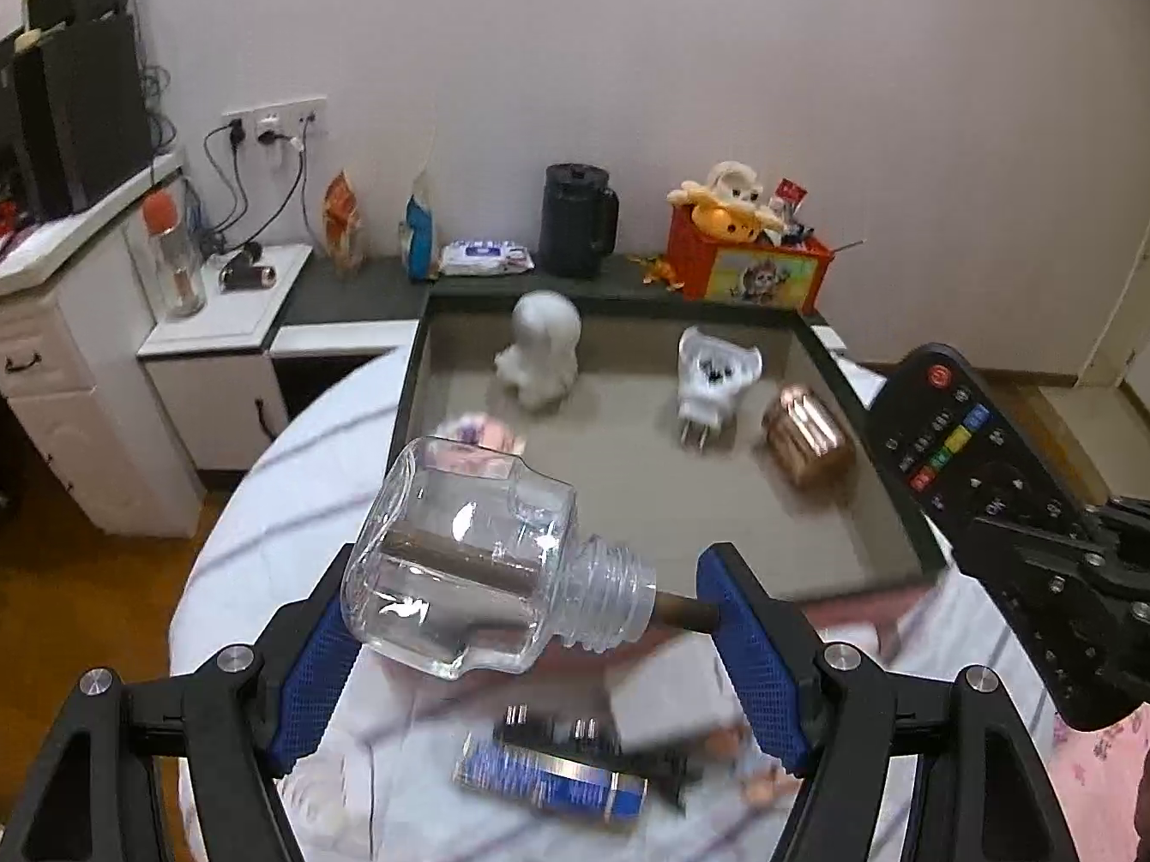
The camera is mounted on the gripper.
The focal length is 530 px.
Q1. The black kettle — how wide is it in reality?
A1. 15.5 cm

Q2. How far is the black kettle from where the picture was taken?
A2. 99.0 cm

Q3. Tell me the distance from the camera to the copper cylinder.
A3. 29.5 cm

